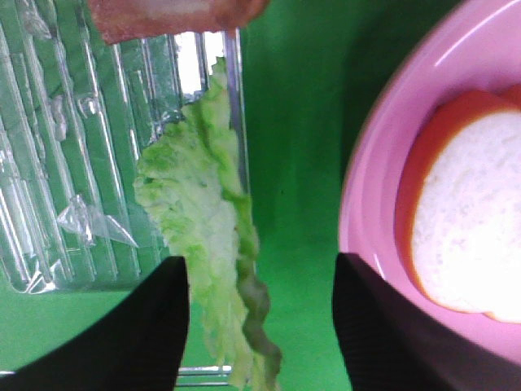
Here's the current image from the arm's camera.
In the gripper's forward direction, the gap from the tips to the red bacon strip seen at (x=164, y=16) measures 6 centimetres.
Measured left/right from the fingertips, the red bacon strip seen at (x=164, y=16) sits 3 centimetres to the left.
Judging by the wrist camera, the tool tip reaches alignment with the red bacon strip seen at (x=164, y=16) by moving up.
